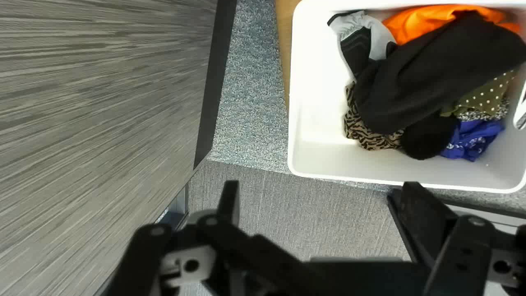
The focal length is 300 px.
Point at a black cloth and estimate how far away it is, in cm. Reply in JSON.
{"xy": [437, 67], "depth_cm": 49.2}
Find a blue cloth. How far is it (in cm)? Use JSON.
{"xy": [475, 134], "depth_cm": 56.2}
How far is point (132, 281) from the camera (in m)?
0.084
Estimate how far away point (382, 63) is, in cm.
52.8
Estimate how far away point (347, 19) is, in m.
0.545
